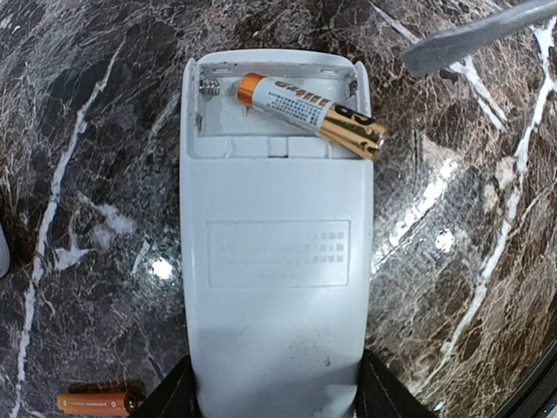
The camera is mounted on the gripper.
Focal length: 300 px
The scene depth at the tilted orange-gold battery at pixel x=312, y=116 is 3 inches.
From the look of it, the spot at x=96, y=342 is 4 inches from the camera.
Between the white plastic remote at pixel x=278, y=286 and the tilted orange-gold battery at pixel x=312, y=116, the distance is 2 inches.
From where the picture was taken, the white plastic remote at pixel x=278, y=286 is about 3 inches away.
The straight-line distance between the spot at x=96, y=342 and the spot at x=336, y=394 is 4 inches.
The scene depth at the spot at x=486, y=313 is 4 inches.
In this image, the depth of the spot at x=66, y=292 is roughly 4 inches.
